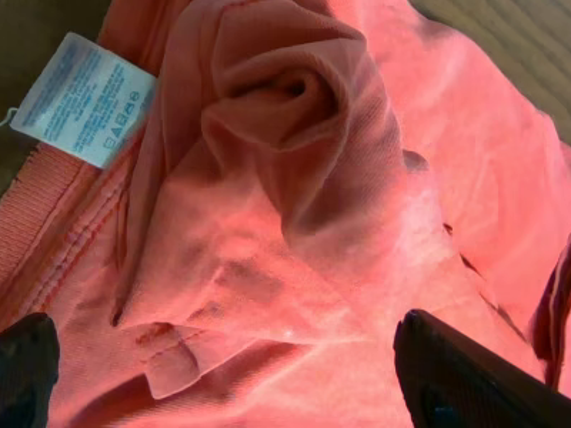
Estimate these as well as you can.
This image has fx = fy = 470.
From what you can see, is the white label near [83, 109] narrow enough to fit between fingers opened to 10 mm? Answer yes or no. No
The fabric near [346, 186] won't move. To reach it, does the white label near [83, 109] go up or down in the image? Down
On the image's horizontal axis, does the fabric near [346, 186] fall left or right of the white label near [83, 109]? Right
